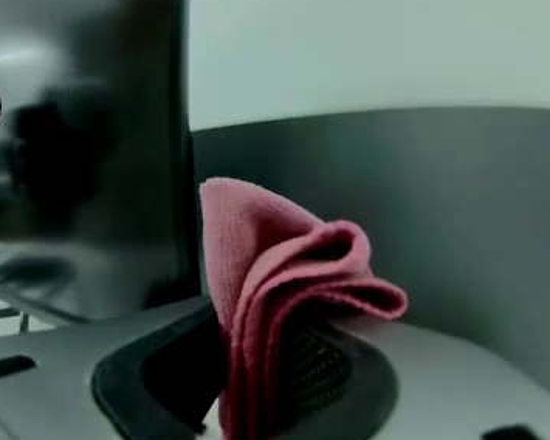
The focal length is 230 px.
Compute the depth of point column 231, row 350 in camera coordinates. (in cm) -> Looking through the camera, point column 231, row 350 is about 9.0 centimeters away.
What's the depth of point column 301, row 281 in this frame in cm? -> The camera depth at point column 301, row 281 is 8.8 centimeters.
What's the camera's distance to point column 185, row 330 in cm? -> As far as I can tell, point column 185, row 330 is 7.3 centimeters from the camera.
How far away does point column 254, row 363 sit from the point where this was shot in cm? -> From the lens, point column 254, row 363 is about 9.1 centimeters away.
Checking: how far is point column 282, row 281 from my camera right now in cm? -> The distance from the camera to point column 282, row 281 comes out to 8.6 centimeters.
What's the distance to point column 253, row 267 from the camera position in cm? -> The distance from the camera to point column 253, row 267 comes out to 9.1 centimeters.
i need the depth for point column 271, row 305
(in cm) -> As far as I can tell, point column 271, row 305 is 9.0 centimeters from the camera.
